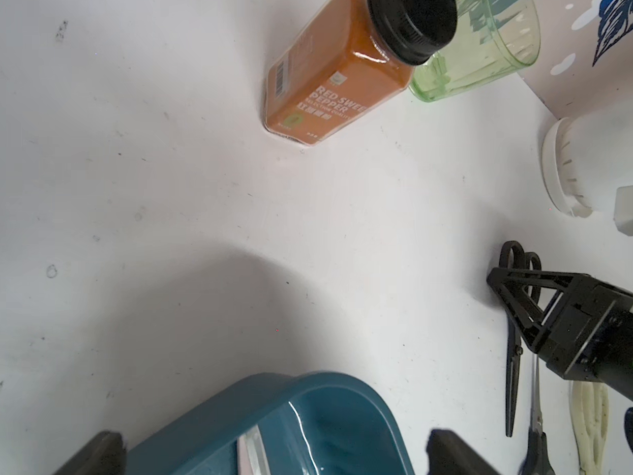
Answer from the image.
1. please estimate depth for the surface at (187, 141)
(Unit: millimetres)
It's about 190 millimetres away.
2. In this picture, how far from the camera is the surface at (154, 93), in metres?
It's 0.183 metres away.
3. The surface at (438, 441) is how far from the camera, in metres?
That's 0.093 metres.
